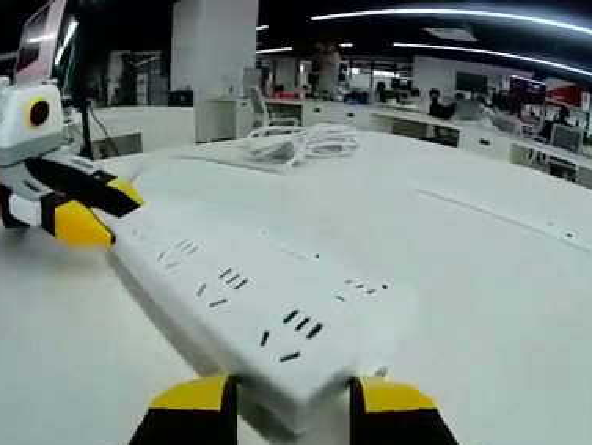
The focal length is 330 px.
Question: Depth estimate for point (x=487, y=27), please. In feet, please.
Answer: 12.3 ft.

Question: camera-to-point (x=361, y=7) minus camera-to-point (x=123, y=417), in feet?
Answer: 13.8 ft.

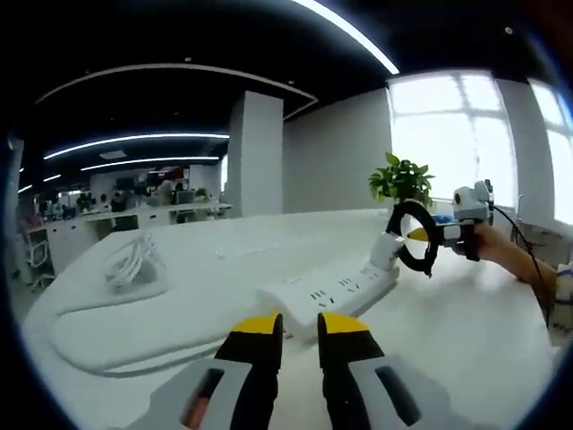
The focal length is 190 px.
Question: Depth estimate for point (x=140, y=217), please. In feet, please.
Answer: 5.1 ft.

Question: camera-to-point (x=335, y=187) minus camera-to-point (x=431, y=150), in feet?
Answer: 4.2 ft.

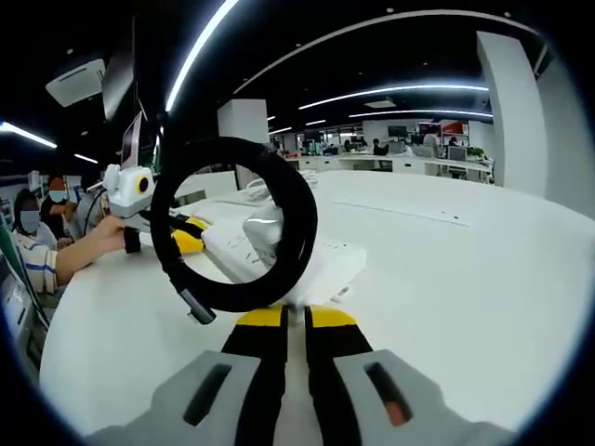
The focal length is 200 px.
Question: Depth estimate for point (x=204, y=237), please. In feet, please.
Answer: 0.8 ft.

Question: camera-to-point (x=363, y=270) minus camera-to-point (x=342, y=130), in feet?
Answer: -16.4 ft.

